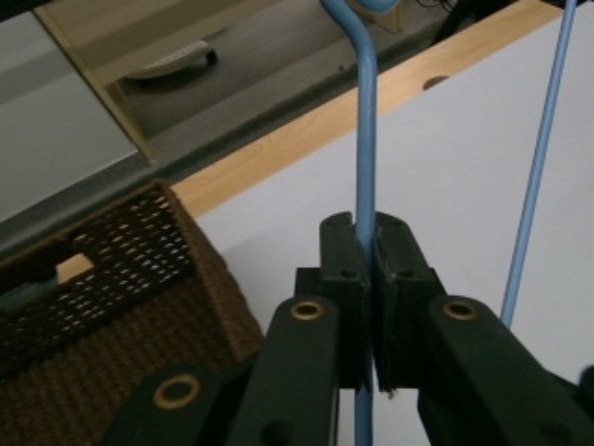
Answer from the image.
Question: the depth at the dark brown wicker basket at pixel [110, 270]? (in millimeters)
Answer missing if you can't see it.
Answer: 378 mm

Question: Identify whichever of point [91, 186] and point [6, 354] lies farther from the camera.
Answer: point [91, 186]

Question: What distance is point [0, 374] from the camera at? (in millimeters)
Answer: 387 mm

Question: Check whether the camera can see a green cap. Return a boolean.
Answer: false

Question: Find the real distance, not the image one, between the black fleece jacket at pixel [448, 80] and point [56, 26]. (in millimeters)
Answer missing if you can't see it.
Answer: missing

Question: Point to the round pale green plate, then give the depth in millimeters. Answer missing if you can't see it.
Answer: missing

